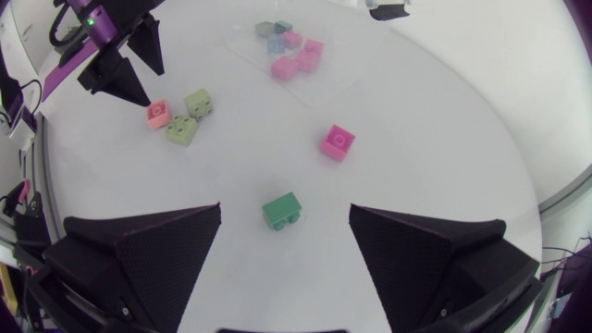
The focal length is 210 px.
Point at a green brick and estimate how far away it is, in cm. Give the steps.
Pixel: (283, 212)
Opposite edges: (265, 220), (299, 204)
Span in the image = √((299 − 265)² + (220 − 204)²) = 38 px
Real span ≈ 3.3 cm
Distance = focal length × real span ÷ span in the image = 210 × 3.3 ÷ 38 = 18.2 cm
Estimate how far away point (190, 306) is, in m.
0.152
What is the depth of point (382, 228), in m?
0.071
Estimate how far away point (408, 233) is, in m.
0.056
